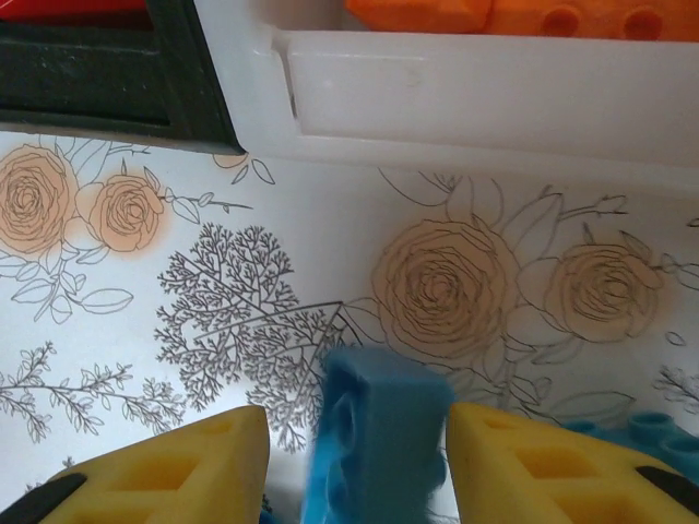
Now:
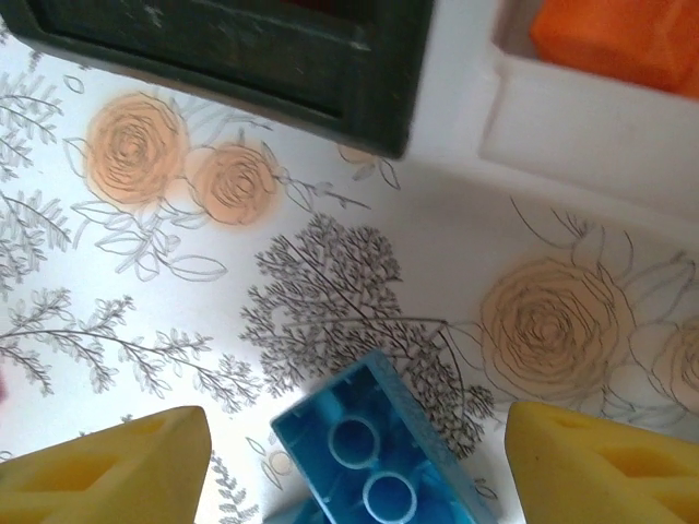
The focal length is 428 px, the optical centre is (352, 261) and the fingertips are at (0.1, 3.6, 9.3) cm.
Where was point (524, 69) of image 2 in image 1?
[301, 39]
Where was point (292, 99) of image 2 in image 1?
[125, 118]
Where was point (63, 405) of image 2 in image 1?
[8, 461]
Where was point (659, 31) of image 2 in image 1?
out of view
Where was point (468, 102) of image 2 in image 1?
[263, 82]
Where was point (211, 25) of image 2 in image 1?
[34, 63]
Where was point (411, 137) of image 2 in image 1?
[234, 128]
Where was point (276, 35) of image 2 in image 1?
[90, 60]
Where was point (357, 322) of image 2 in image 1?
[260, 320]
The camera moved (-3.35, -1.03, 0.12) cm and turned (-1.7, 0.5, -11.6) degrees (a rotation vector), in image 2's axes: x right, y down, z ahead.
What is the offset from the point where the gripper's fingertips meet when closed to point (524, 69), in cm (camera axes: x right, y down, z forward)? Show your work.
In image 1: (301, 39)
Lens distortion: small
Corrected for the turn = (301, 39) rotated by (1.7, -0.5, 11.6) degrees = (344, 16)
Parallax in x = 344 - 524 = -180 px
Pixels from centre = 344 - 352 = -8 px
Depth = (focal length × move right - pixels from centre × move ahead) / parallax = (428 × (-3.35) - (-8) × 0.12) / (-180) = (-1433.8 - (-0.96)) / (-180) = -1432.84 / (-180) = 8.0 cm
Right of the camera = (x - centre x) × depth / focal length = (524 - 352) × 8.0 / 428 = 3.2 cm
Down from the camera = (y - centre y) × depth / focal length = (69 - 261) × 8.0 / 428 = -3.6 cm
Offset = (right, down, depth) - fingertips = (3.2, -3.6, 8.0) - (0.1, 3.6, 9.3) = (3.1, -7.2, -1.3) cm
Is that point where the fingertips would close? no
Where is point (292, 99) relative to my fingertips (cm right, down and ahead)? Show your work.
In image 1: (125, 118)
Lens distortion: small
Corrected for the turn = (125, 118) rotated by (1.7, -0.5, 11.6) degrees = (153, 59)
Parallax in x = 153 - 292 = -139 px
Pixels from centre = 153 - 352 = -199 px
Depth = (focal length × move right - pixels from centre × move ahead) / parallax = (428 × (-3.35) - (-199) × 0.12) / (-139) = (-1433.8 - (-23.88)) / (-139) = -1409.92 / (-139) = 10.1 cm
Right of the camera = (x - centre x) × depth / focal length = (292 - 352) × 10.1 / 428 = -1.4 cm
Down from the camera = (y - centre y) × depth / focal length = (99 - 261) × 10.1 / 428 = -3.8 cm
Offset = (right, down, depth) - fingertips = (-1.4, -3.8, 10.1) - (0.1, 3.6, 9.3) = (-1.5, -7.4, 0.8) cm
Is that point where the fingertips would close? no
